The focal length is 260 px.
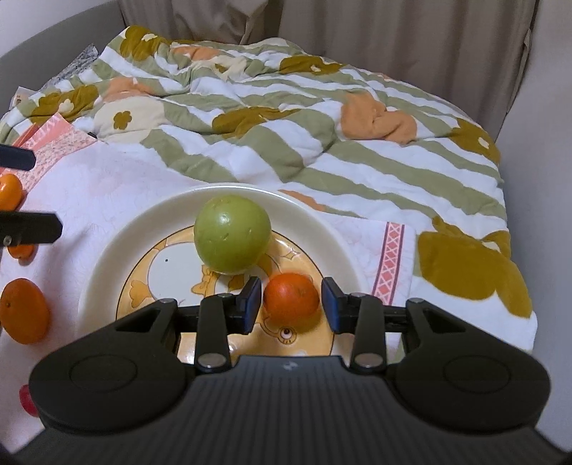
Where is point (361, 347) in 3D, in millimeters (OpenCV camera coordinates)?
(19, 34, 64)

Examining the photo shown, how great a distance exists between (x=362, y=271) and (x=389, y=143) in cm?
55.7

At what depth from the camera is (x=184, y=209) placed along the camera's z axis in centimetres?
20.9

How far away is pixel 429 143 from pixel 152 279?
70.3 centimetres

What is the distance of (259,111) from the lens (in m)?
0.657

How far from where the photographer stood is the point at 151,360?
5.2 cm

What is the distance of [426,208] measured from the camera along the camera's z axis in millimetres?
476

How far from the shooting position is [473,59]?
2.588ft

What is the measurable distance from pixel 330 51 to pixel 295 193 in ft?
3.181

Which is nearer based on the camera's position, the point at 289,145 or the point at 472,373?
the point at 472,373

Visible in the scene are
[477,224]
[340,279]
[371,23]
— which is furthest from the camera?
[371,23]

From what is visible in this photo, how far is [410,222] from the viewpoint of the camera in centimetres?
40.8

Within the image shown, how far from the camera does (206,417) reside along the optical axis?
0.125 ft

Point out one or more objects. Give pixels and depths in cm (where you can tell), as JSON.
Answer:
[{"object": "cream plate", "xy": [107, 258], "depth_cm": 17.0}, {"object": "green apple", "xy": [231, 234], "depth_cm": 16.8}, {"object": "small orange", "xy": [291, 299], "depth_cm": 16.0}, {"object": "red fruit", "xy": [27, 399]}]

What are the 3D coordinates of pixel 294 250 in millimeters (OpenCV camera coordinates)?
(4, 24, 209)

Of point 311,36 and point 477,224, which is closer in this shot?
point 477,224

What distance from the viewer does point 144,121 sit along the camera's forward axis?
0.640 metres

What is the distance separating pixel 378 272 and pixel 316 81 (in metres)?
0.814
